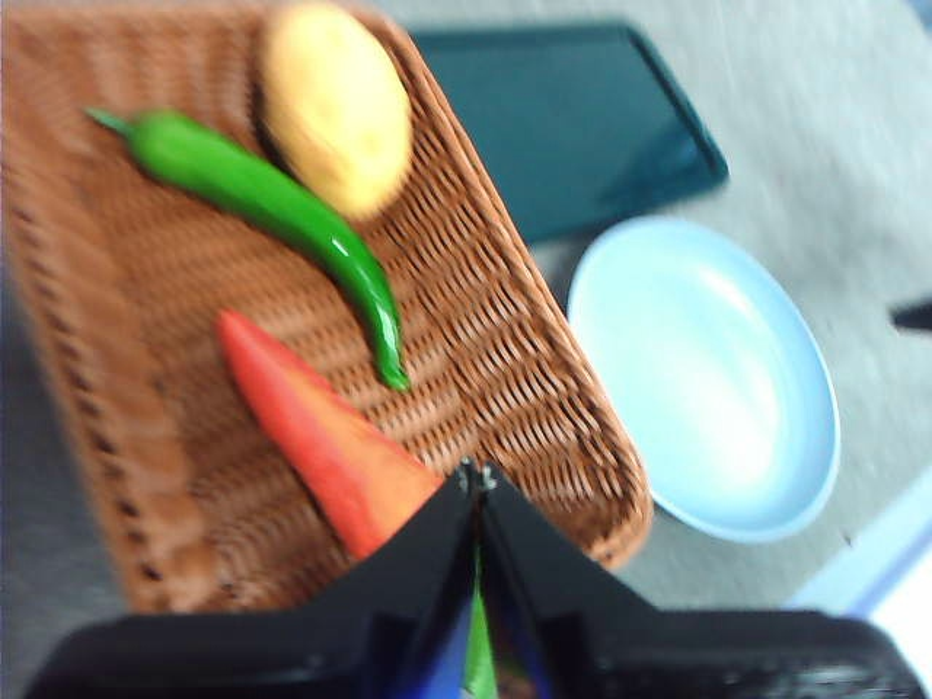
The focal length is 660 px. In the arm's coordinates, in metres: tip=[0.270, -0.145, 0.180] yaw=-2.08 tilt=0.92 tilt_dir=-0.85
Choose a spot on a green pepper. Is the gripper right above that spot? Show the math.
Green pepper: pixel (176, 149)
Going straight down, the gripper lands at: (316, 594)
Gap right in the image ≈ -0.085 m
Gap up in the image ≈ 0.170 m
Image right, in the arm's axes = (cos(yaw), sin(yaw)) = (cos(-2.08), sin(-2.08)) = (-0.487, -0.873)
Image up, in the arm's axes = (-sin(yaw), cos(yaw)) = (0.873, -0.487)
Move = gap right * image right + gap up * image up = -0.085 * (-0.487, -0.873) + 0.170 * (0.873, -0.487) = (0.190, -0.009) m
Target = tip + move = (0.270, -0.145) + (0.190, -0.009) = (0.460, -0.154) m
Length of the move = sqrt(0.190^2 + (-0.009)^2) = 0.190 m
Lined up (within 0.02 m)? 0.190 >= 0.02, so no
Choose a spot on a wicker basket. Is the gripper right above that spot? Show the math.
Wicker basket: pixel (127, 265)
Going straight down, the gripper lands at: (316, 594)
Gap right in the image ≈ -0.095 m
Gap up in the image ≈ 0.125 m
Image right, in the arm's axes = (cos(yaw), sin(yaw)) = (cos(-2.08), sin(-2.08)) = (-0.487, -0.873)
Image up, in the arm's axes = (-sin(yaw), cos(yaw)) = (0.873, -0.487)
Move = gap right * image right + gap up * image up = -0.095 * (-0.487, -0.873) + 0.125 * (0.873, -0.487) = (0.155, 0.022) m
Target = tip + move = (0.270, -0.145) + (0.155, 0.022) = (0.425, -0.123) m
Length of the move = sqrt(0.155^2 + 0.022^2) = 0.157 m
Lined up (within 0.02 m)? 0.157 >= 0.02, so no
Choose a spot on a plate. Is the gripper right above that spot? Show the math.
Plate: pixel (704, 353)
Going straight down, the gripper lands at: (316, 594)
Gap right in the image ≈ 0.231 m
Gap up in the image ≈ 0.159 m
Image right, in the arm's axes = (cos(yaw), sin(yaw)) = (cos(-2.08), sin(-2.08)) = (-0.487, -0.873)
Image up, in the arm's axes = (-sin(yaw), cos(yaw)) = (0.873, -0.487)
Move = gap right * image right + gap up * image up = 0.231 * (-0.487, -0.873) + 0.159 * (0.873, -0.487) = (0.026, -0.279) m
Target = tip + move = (0.270, -0.145) + (0.026, -0.279) = (0.296, -0.424) m
Length of the move = sqrt(0.026^2 + (-0.279)^2) = 0.280 m
Lined up (within 0.02 m)? 0.280 >= 0.02, so no
